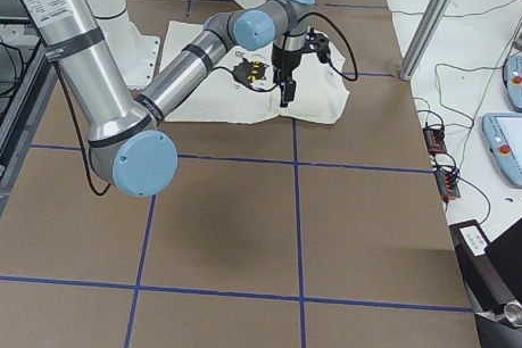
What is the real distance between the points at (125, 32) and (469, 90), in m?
1.257
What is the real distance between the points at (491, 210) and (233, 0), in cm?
119.4
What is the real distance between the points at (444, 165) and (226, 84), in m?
0.740
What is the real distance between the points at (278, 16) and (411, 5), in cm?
133.5
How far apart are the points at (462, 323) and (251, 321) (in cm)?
48.6
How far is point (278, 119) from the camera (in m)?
1.333
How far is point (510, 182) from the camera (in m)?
1.308
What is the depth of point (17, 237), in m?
1.097
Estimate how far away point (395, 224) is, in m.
1.123
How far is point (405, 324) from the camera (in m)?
0.974
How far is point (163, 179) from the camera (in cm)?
72.6
